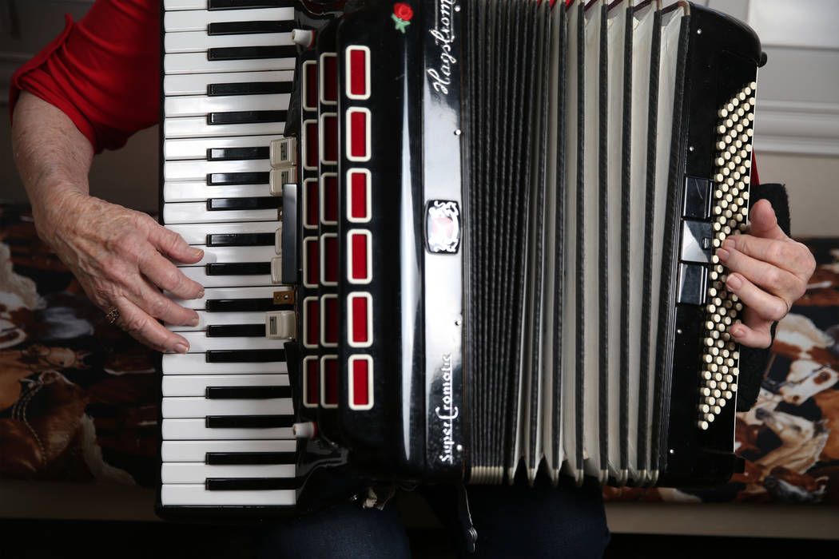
**Question:** Guess how far the white piano key at (x=222, y=497) is from the lens.
**Answer:** about 0.759m

**Question:** How far is the white piano key at (x=222, y=497) away from point (x=658, y=442)?
**Answer:** about 0.377m

**Question:** I'm wondering how far point (x=706, y=188) is from point (x=182, y=194).
**Answer:** about 0.445m

**Question:** Quick one: depth of point (x=706, y=188)?
**Answer:** about 0.702m

**Question:** Checking: how far is point (x=658, y=442) from my camera right now?
**Answer:** about 0.704m

**Question:** How far away does point (x=682, y=302) sit from the point where this was shot?
**Answer:** about 0.704m

